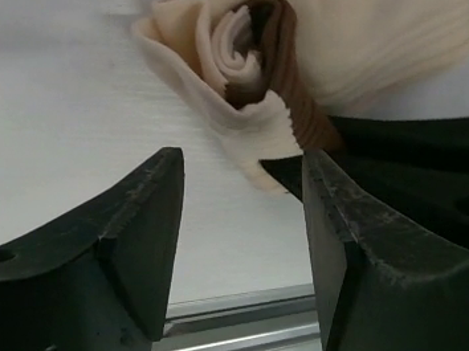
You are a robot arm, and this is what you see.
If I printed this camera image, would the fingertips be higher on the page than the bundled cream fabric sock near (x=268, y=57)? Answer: No.
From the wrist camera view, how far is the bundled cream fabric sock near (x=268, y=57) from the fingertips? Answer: My estimate: 1.6 in.
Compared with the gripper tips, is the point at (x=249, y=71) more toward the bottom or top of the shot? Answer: The point at (x=249, y=71) is nearer the top of the shot than the gripper tips.
